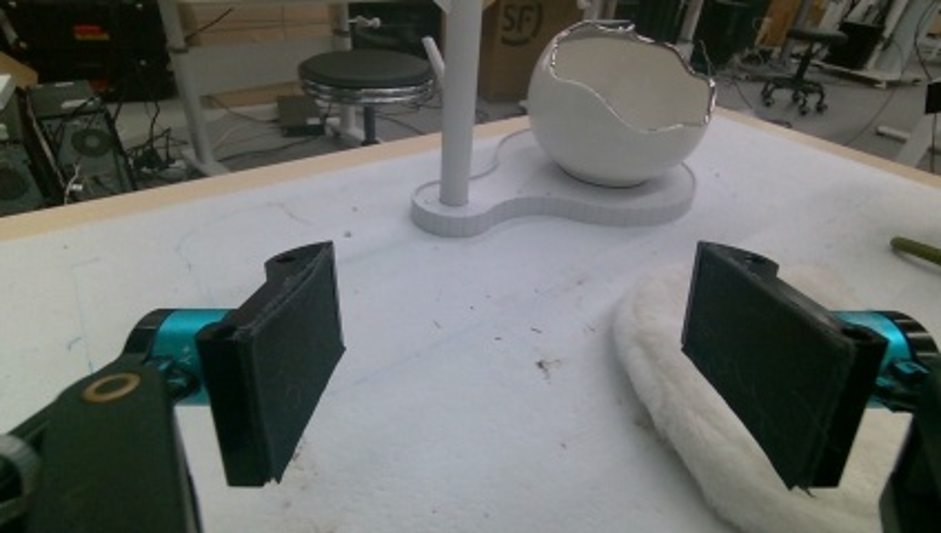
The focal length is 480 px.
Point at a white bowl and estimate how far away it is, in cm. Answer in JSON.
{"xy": [644, 132], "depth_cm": 31.8}
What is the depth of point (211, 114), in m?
2.199
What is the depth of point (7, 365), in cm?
21.0
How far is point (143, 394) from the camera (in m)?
0.060
